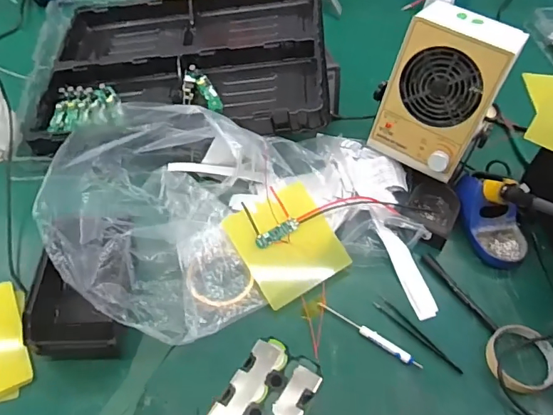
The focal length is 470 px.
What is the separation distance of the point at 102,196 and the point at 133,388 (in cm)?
24.0

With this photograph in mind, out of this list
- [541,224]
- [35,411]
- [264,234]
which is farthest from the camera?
[541,224]

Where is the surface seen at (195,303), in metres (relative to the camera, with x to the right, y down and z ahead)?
(-0.101, 0.120, 0.583)

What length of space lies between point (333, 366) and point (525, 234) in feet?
1.166

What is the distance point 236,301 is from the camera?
1.949 feet

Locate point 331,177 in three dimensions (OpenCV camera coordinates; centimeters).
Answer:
(8.6, -4.7, 72.3)

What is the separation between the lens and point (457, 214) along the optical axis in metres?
0.693

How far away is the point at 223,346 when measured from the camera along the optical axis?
0.582m

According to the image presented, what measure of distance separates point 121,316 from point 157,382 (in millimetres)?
96

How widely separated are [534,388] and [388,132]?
15.22 inches

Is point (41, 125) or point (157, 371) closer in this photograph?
point (157, 371)

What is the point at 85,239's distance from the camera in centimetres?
56.2

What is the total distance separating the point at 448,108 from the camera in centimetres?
64.6

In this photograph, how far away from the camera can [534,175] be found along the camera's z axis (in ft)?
2.349

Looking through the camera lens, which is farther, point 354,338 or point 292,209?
point 292,209

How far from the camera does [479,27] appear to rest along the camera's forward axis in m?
0.607

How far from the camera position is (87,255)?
1.805ft

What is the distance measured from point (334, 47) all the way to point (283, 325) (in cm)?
70.0

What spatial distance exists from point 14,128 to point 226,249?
402mm

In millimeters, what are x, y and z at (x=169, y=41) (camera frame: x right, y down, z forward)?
(-193, -302, 845)

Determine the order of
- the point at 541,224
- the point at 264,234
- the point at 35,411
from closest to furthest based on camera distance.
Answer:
the point at 35,411
the point at 264,234
the point at 541,224

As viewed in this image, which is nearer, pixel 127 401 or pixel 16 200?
pixel 127 401

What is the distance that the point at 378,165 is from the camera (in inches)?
29.24
